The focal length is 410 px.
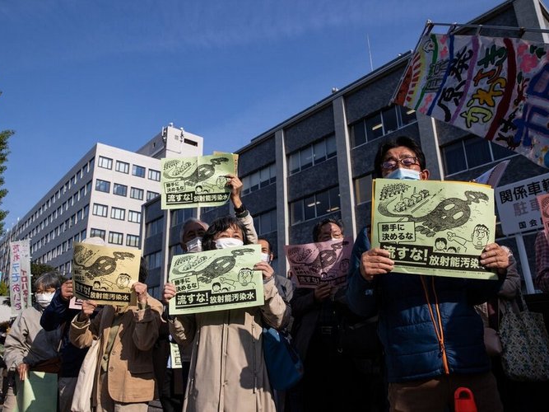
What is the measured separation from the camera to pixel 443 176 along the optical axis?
17.1m

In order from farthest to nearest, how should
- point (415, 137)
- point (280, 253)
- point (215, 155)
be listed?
point (280, 253)
point (415, 137)
point (215, 155)

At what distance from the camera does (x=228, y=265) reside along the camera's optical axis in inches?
112

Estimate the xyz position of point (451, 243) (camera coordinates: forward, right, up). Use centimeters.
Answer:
(194, 84, -18)

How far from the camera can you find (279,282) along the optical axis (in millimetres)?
3992

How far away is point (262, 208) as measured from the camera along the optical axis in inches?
1007

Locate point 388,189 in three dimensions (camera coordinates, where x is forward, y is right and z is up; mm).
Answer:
(2073, 574, 81)

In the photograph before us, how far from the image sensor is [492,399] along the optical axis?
1946mm

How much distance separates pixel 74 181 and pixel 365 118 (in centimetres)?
5507

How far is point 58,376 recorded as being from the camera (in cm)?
398

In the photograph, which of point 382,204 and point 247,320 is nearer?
point 382,204

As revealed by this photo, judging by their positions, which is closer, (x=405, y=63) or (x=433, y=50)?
(x=433, y=50)

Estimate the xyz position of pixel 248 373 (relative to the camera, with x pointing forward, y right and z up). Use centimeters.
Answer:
(272, -17, -111)

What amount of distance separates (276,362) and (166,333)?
1185 millimetres

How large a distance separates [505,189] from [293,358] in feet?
19.8

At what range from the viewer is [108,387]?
10.5ft

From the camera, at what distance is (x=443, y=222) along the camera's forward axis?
1.97 m

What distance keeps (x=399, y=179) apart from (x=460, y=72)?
8.34 ft

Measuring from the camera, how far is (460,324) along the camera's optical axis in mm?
1999

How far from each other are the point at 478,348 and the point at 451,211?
2.24 feet

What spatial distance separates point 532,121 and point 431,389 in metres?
2.44

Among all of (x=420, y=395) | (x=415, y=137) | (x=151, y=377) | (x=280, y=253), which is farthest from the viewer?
(x=280, y=253)

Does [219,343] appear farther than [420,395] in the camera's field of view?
Yes
